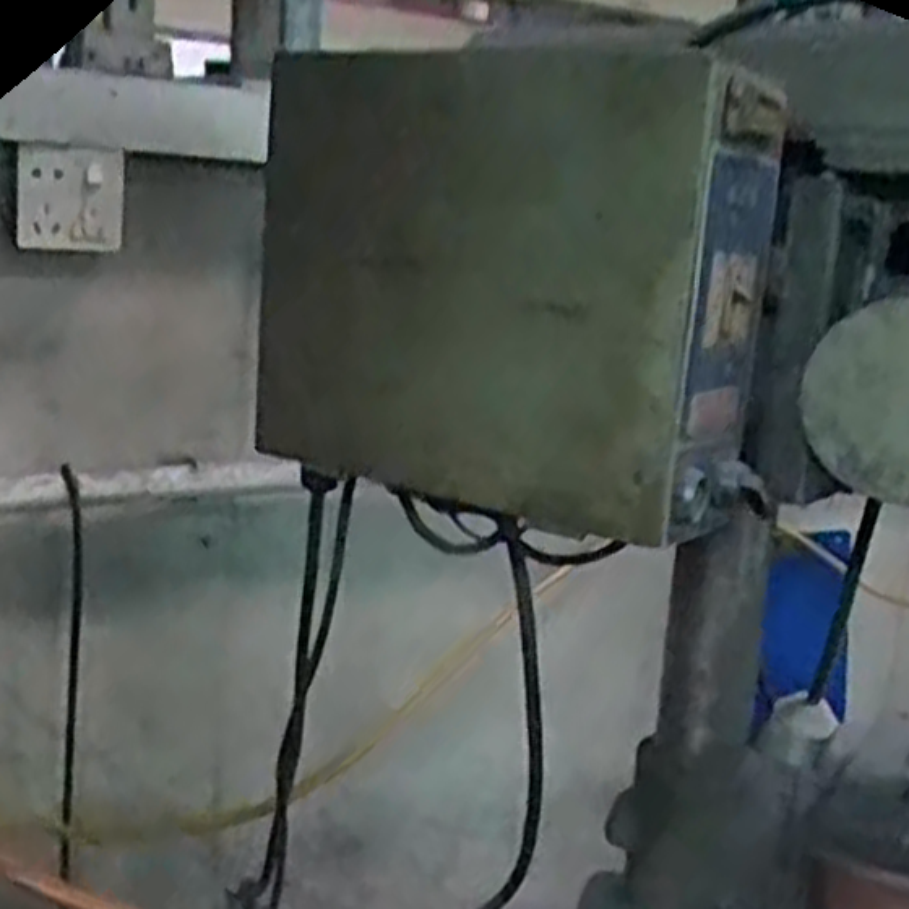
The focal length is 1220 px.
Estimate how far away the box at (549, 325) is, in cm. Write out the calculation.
Endpoints: (261, 292), (764, 292)
True size ≈ 30.9 cm
Size in pixels = 764 - 261 = 503 px
Distance from the camera = focal length × true size / size in pixels = 1220 × 30.9 / 503 = 74.9 cm
